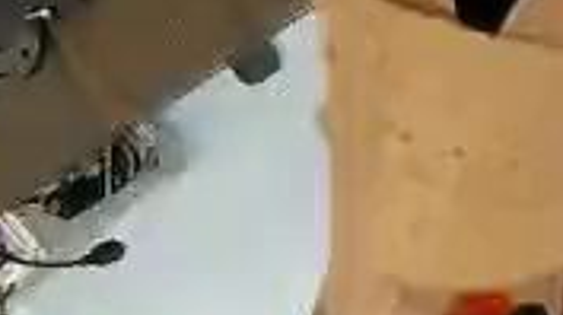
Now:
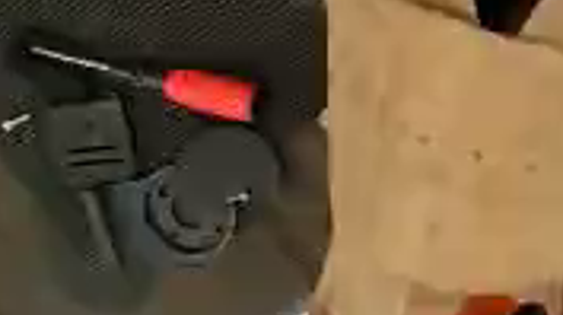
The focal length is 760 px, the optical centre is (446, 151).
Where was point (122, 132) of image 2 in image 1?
out of view
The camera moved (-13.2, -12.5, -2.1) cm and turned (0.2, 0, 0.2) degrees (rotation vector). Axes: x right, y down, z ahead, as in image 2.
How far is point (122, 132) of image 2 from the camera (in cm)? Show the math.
In image 1: out of view, so can't triangulate
Depth: about 54.2 cm
